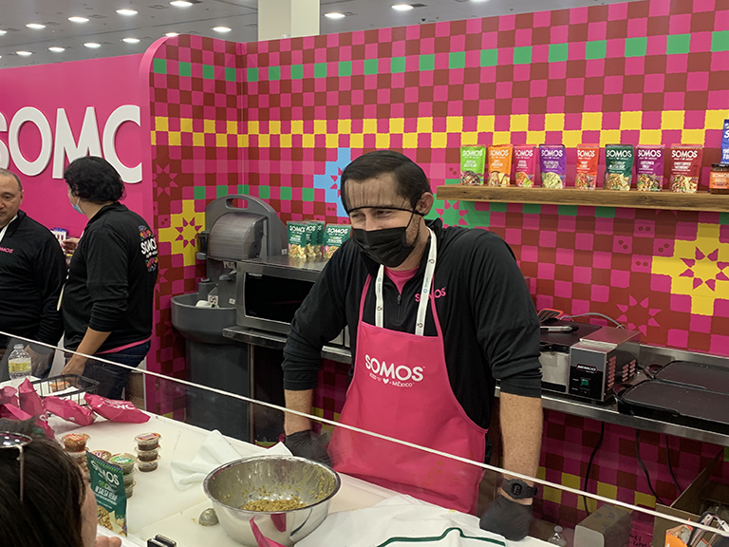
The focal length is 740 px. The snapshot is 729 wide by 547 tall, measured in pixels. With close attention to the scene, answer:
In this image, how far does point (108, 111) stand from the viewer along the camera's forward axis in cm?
504

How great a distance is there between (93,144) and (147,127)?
107 cm

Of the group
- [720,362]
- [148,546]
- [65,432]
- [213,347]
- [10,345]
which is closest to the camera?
[148,546]

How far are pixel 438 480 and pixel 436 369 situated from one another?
0.61 m

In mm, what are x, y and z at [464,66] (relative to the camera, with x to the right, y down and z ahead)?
(523, -1078, 3847)

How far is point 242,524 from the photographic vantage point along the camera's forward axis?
1.46m

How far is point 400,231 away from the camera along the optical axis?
6.87 feet

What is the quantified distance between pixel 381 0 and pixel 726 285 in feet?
24.3

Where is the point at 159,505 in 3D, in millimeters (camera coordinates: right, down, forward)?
(-463, 526, 1676)

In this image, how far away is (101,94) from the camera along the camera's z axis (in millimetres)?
5107

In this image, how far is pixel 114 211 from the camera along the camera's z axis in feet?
11.2

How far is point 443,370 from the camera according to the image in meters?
2.11

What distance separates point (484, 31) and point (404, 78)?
21.0 inches

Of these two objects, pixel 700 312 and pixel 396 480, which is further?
pixel 700 312

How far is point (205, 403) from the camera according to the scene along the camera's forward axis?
192 cm

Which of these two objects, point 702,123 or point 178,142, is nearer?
point 702,123

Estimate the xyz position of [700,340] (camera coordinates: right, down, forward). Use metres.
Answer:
(1.50, 0.30, 3.29)

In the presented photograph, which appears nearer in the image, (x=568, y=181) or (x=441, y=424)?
(x=441, y=424)

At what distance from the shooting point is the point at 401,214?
2.10 m

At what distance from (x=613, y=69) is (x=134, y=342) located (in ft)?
8.45

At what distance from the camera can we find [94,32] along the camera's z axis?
12.5 m

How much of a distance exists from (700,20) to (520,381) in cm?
208

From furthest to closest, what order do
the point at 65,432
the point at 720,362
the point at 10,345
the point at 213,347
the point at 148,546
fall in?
1. the point at 213,347
2. the point at 720,362
3. the point at 10,345
4. the point at 65,432
5. the point at 148,546
